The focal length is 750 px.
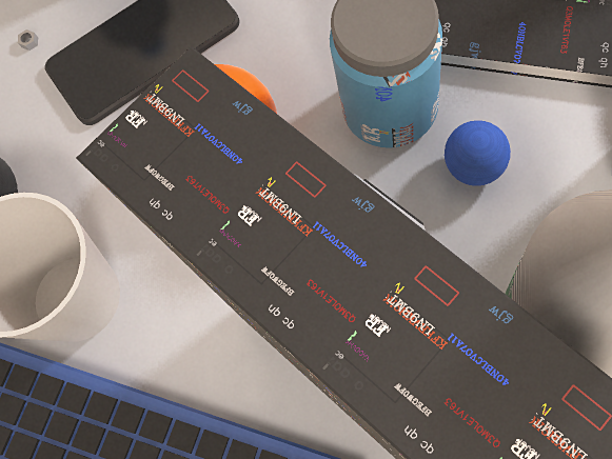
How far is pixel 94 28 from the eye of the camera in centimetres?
57.7

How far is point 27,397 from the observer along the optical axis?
484mm

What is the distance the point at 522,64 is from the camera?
51.4 cm

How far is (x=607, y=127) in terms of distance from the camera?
0.503m

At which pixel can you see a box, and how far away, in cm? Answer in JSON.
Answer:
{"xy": [377, 304], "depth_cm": 22.1}

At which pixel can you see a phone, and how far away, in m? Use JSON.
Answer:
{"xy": [140, 44], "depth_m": 0.567}

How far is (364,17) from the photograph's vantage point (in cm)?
43.0

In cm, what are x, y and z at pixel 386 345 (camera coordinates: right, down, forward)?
(2.3, 3.4, 21.6)

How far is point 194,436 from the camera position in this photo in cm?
45.8

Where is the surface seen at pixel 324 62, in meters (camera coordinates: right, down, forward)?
(0.014, -0.122, 0.550)

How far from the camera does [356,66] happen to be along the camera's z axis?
43.0cm

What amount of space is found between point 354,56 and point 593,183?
190 millimetres

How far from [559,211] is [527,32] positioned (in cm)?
26.7

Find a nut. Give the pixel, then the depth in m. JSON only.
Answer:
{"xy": [24, 37], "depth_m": 0.589}

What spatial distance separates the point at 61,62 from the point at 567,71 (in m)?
0.368

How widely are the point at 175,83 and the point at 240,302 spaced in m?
0.080

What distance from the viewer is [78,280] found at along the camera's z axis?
427mm
